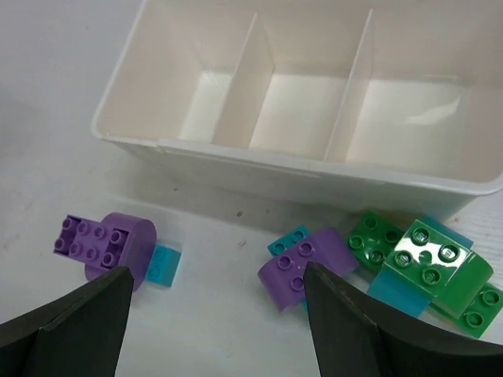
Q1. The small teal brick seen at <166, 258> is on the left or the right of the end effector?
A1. left

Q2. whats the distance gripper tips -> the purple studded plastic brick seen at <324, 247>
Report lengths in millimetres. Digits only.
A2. 110

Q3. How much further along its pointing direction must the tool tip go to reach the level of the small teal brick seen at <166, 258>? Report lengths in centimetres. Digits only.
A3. 9.6

